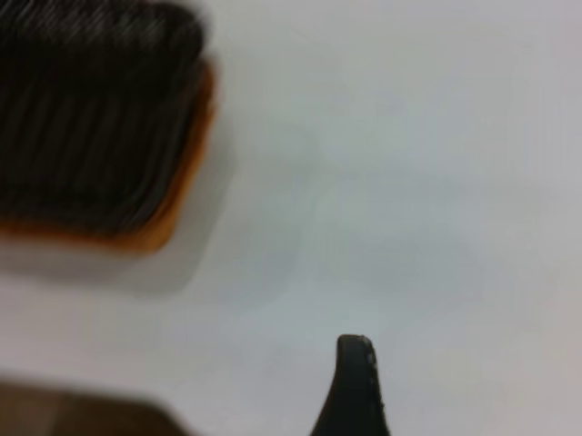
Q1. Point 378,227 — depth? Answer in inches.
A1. 20.3 in.

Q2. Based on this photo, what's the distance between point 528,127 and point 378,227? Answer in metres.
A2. 0.190 m.

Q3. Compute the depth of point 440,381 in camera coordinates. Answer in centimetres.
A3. 45.5 cm.

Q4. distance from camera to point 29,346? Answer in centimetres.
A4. 47.7 cm.

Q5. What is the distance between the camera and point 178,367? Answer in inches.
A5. 18.3 in.

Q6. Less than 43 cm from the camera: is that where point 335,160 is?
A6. No.

